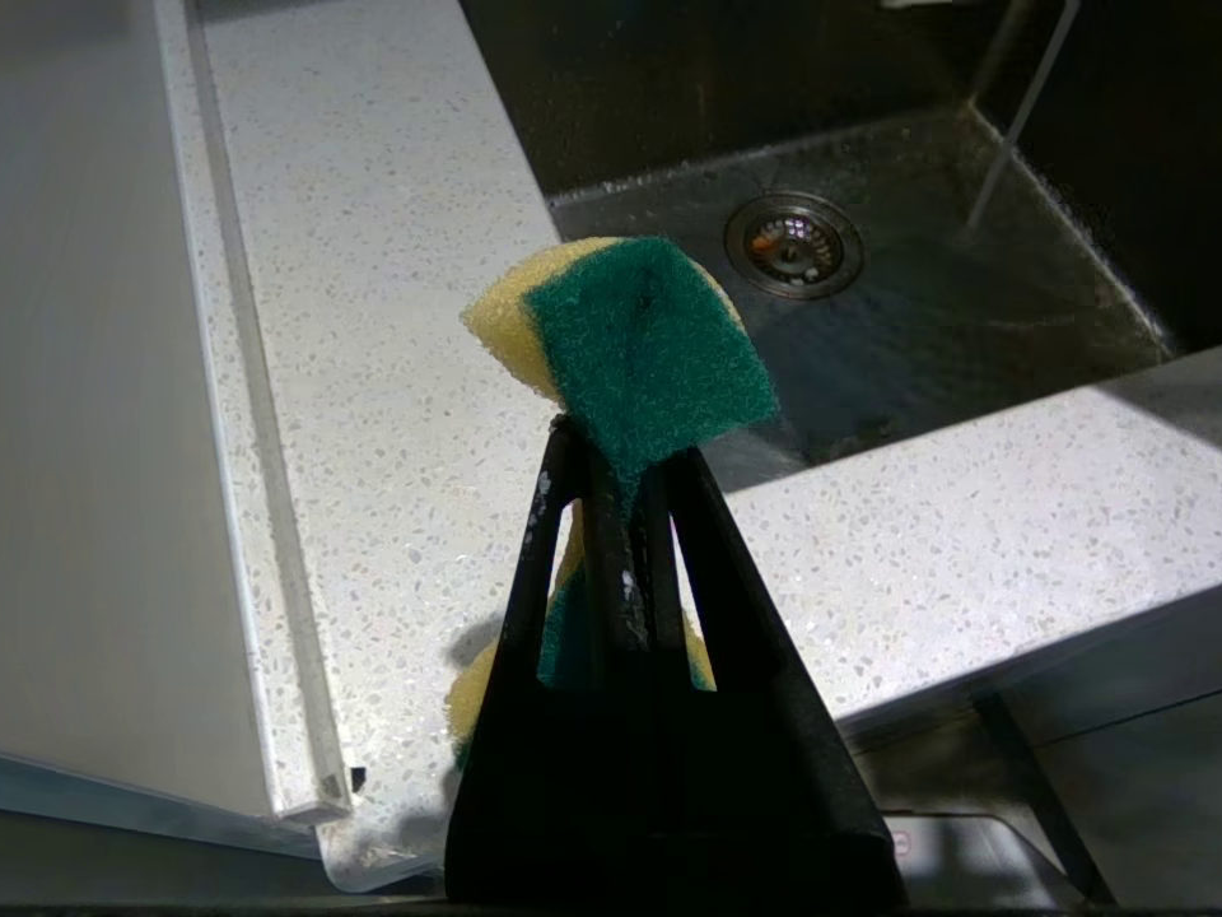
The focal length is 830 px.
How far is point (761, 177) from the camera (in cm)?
74.7
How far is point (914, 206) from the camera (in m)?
0.735
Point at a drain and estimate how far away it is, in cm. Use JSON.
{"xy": [791, 233], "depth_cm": 71.9}
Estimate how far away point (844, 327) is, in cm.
67.4
